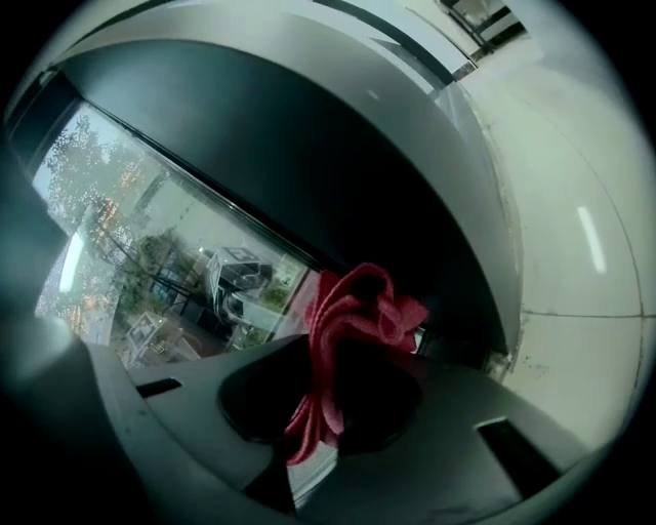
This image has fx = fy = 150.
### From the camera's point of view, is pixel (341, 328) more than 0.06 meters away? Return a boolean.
True

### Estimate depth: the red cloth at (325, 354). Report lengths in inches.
3.6

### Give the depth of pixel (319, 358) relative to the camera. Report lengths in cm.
9.1

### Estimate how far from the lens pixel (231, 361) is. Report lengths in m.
0.055

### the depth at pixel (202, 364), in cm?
4.5

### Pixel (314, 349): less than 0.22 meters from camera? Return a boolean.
True

